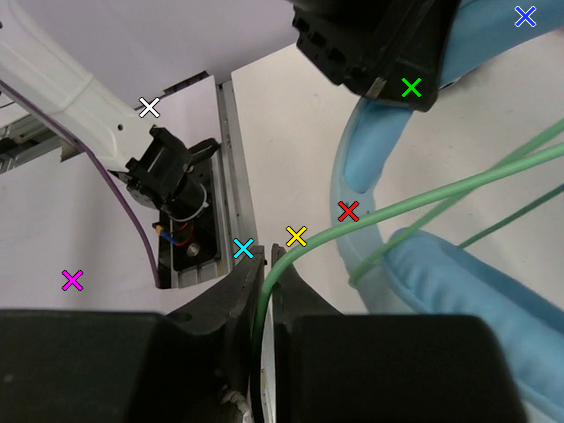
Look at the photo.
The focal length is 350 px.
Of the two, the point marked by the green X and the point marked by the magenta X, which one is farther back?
The point marked by the magenta X
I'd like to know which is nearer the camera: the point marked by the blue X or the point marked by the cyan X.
The point marked by the blue X
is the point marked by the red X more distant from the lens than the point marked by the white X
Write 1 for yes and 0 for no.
0
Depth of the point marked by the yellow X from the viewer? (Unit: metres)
0.438 meters
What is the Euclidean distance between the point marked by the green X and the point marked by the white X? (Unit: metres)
0.627 meters
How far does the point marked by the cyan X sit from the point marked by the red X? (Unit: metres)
0.276 meters
